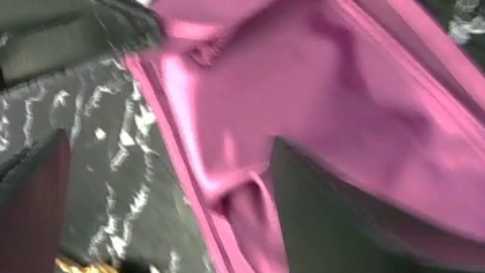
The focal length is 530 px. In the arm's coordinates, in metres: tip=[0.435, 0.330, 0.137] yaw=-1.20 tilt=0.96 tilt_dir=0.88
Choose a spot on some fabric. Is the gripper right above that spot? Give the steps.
Fabric: pixel (322, 58)
Spot straight below the gripper: (305, 106)
Offset right in the image ≈ 0.006 m
Offset up in the image ≈ 0.021 m
Image right, in the arm's axes = (cos(yaw), sin(yaw)) = (cos(-1.20), sin(-1.20)) = (0.362, -0.932)
Image up, in the arm's axes = (-sin(yaw), cos(yaw)) = (0.932, 0.362)
Move = offset right · image right + offset up · image up = 0.006 · (0.362, -0.932) + 0.021 · (0.932, 0.362) = (0.022, 0.002) m
Target = tip + move = (0.435, 0.330) + (0.022, 0.002) = (0.457, 0.332) m
Length of the move = √(0.022² + 0.002²) = 0.022 m
Lined up (within 0.02 m)? 0.022 ≥ 0.02, so no
